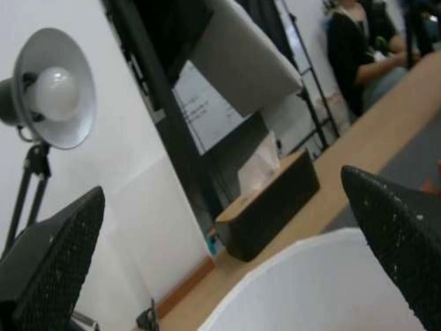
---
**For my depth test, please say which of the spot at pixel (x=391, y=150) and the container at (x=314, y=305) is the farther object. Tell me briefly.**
The spot at pixel (x=391, y=150) is the more distant one.

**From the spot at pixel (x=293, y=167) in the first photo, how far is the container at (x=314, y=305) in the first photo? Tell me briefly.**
The distance is about 366mm.

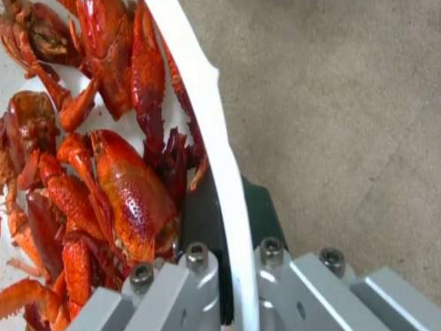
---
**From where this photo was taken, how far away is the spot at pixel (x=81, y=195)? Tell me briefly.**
It's about 150mm away.

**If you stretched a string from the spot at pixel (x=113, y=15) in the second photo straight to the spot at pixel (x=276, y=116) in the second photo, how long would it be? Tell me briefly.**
Approximately 656mm.

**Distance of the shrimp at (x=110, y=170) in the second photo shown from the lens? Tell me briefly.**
About 138mm.

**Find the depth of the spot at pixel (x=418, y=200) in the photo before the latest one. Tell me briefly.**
Roughly 89mm.

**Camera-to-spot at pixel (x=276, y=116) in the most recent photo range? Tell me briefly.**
760mm.

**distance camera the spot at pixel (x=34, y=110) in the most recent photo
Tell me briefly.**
Somewhere near 159mm.

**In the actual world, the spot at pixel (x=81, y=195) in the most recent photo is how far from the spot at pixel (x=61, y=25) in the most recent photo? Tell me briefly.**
My estimate is 74mm.

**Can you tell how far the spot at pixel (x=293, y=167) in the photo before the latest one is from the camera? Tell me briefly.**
Its depth is about 670mm.

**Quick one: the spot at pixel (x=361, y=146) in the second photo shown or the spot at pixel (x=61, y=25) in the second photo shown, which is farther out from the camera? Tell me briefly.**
The spot at pixel (x=361, y=146) in the second photo shown.

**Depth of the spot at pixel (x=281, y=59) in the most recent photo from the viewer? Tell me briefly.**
Its depth is about 744mm.

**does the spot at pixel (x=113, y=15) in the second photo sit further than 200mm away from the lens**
No

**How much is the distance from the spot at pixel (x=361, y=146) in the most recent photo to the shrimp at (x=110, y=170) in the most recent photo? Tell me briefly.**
Around 675mm, point to point.

